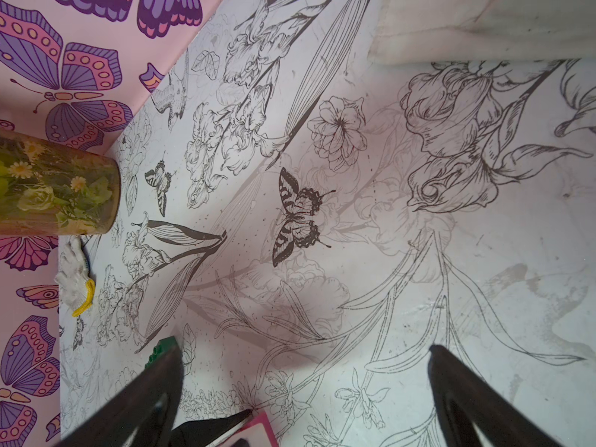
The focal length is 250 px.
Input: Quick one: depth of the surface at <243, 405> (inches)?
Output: 10.5 inches
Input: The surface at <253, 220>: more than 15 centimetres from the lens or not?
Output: yes
